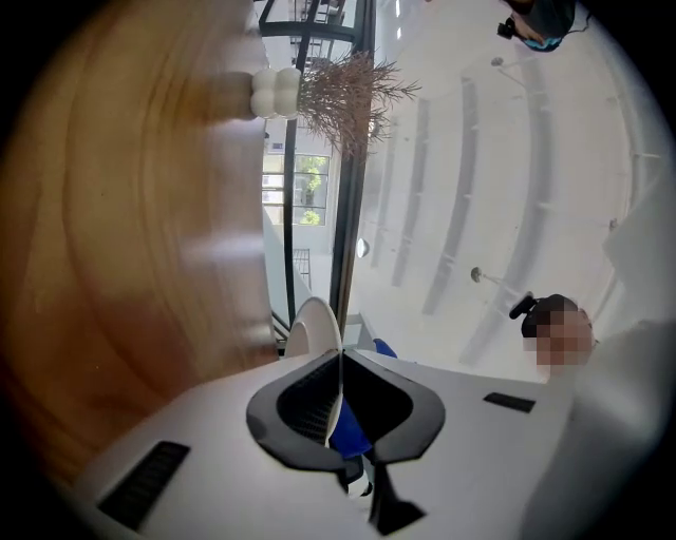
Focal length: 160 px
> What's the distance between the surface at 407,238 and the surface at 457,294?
Approximately 2.11 m.
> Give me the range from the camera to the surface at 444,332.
Approximately 2.82 m.
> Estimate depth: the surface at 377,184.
Approximately 5.12 m.
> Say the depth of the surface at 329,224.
Approximately 6.92 m.
